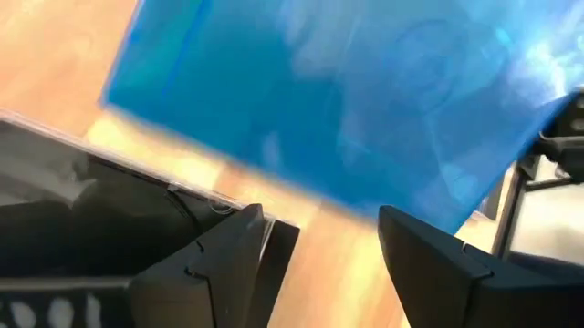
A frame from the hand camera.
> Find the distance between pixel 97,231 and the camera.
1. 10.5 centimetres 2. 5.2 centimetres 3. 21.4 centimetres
1
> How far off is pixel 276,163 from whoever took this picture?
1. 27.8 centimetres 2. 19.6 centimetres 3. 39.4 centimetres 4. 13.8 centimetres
4
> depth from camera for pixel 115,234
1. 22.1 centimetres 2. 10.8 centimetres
2
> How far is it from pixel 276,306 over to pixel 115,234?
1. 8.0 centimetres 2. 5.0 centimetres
1
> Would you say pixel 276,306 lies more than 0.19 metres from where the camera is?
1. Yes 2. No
2
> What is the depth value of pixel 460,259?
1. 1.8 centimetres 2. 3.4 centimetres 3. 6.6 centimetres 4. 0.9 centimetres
3
